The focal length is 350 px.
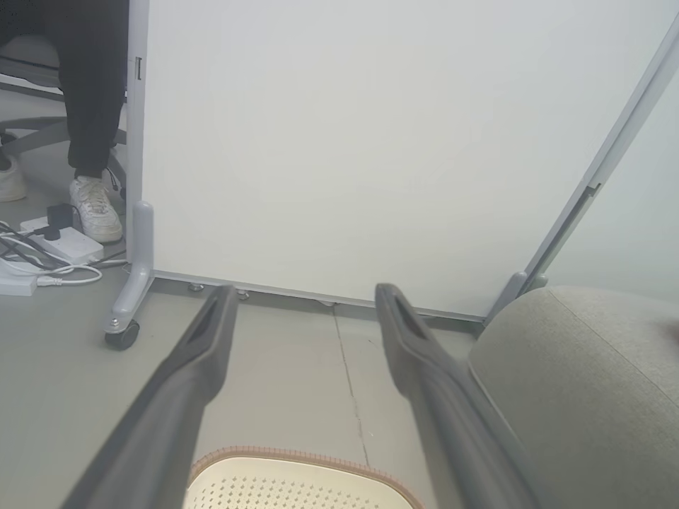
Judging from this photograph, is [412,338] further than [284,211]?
No

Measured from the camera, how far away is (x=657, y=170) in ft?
2.73

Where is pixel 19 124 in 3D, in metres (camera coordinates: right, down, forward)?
(-1.149, -0.467, 1.106)

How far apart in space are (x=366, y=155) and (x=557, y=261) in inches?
23.87

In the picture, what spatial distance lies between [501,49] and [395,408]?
2.287 ft

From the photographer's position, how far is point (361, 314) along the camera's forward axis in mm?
927

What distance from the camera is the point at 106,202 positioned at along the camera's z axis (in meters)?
0.92

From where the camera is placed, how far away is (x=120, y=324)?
591 mm

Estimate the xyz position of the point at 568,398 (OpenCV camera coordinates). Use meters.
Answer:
(0.321, 0.203, 0.509)

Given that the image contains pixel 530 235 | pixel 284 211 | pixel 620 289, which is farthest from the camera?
pixel 620 289

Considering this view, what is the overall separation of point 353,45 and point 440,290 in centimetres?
60.3

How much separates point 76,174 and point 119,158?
11.8cm

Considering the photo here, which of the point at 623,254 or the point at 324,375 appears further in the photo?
the point at 623,254

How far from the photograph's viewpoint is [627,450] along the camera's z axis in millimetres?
428

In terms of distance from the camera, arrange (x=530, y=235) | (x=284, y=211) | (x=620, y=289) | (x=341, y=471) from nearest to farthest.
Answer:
1. (x=341, y=471)
2. (x=284, y=211)
3. (x=530, y=235)
4. (x=620, y=289)

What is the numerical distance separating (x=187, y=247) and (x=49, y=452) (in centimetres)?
40.5

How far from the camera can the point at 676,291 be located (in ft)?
3.55

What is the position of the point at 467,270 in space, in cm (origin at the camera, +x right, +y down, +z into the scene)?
(31.5, 3.9, 88.8)

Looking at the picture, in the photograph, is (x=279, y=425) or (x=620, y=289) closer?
(x=279, y=425)

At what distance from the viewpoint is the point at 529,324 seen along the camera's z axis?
23.83 inches

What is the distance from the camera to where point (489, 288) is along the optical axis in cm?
93.6

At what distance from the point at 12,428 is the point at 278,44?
2.312 ft

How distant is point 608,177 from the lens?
81.9cm
